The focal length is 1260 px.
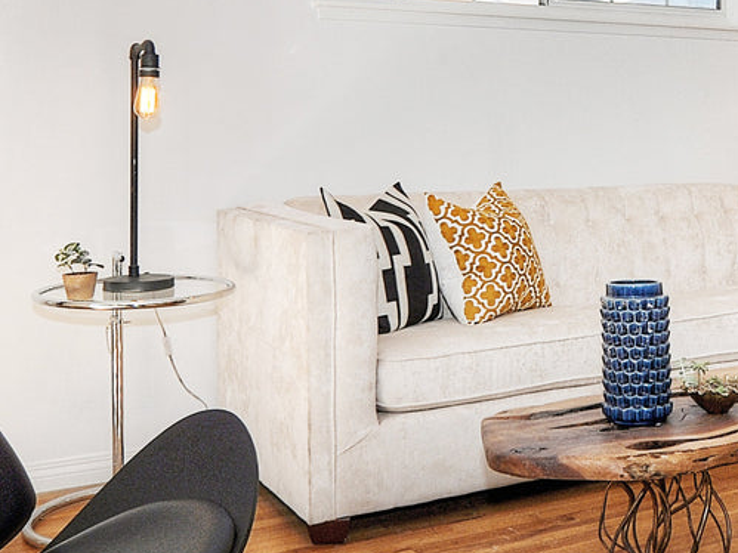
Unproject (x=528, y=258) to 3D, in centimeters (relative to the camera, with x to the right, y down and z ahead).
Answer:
(50, -6, 396)

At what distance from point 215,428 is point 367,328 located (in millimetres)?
786

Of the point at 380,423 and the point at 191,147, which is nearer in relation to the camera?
the point at 380,423

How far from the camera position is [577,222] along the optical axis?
4306 mm

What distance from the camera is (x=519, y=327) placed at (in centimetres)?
365

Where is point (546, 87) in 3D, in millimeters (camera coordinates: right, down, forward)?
(637, -684, 4517)

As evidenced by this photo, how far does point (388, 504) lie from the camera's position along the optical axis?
3435 mm

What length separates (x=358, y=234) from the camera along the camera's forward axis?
3.25 meters

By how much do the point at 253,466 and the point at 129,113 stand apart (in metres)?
1.81

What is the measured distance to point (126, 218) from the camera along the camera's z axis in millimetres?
3983

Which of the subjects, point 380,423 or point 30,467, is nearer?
point 380,423

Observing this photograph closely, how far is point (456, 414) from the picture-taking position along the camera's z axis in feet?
11.4

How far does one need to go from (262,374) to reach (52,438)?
2.46ft

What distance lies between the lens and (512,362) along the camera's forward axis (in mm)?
3514

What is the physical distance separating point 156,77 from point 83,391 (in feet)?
3.32

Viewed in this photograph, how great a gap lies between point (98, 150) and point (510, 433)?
1931 mm

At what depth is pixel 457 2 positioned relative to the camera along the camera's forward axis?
435 centimetres

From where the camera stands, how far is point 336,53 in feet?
13.7

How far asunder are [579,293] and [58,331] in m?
1.61

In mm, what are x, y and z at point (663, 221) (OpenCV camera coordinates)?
(1058, -199, 4462)
